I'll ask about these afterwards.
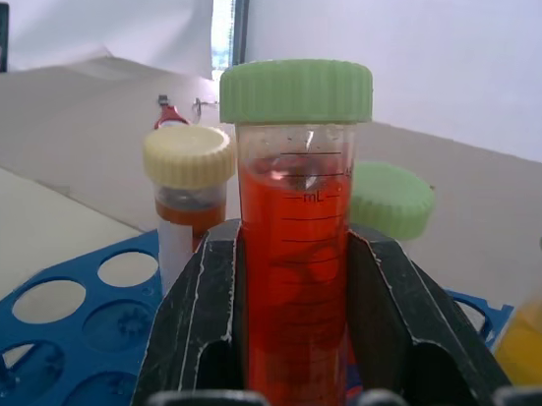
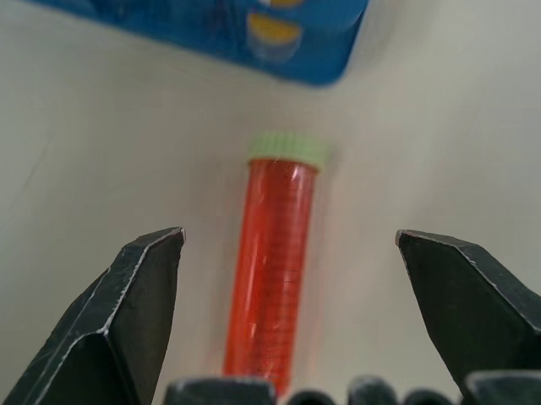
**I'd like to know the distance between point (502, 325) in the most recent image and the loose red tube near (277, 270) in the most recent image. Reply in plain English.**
Best guess: 8.9 cm.

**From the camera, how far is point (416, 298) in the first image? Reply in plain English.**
That's 6.5 cm.

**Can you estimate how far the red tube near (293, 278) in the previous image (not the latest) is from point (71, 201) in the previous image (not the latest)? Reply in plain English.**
approx 29.4 cm

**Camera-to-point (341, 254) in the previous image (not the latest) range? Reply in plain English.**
Maybe 8.5 cm.

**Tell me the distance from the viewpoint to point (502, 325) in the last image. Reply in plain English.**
Somewhere near 6.1 cm.

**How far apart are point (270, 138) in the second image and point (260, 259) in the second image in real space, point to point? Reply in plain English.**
~5.4 cm

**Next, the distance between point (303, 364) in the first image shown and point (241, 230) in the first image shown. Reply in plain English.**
3.3 cm or so.

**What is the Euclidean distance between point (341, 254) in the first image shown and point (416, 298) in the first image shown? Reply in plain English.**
Just about 2.2 cm.

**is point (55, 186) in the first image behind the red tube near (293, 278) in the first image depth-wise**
yes

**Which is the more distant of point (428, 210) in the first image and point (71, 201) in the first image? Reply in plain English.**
Point (71, 201) in the first image sits farther back.

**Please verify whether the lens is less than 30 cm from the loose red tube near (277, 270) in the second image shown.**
yes

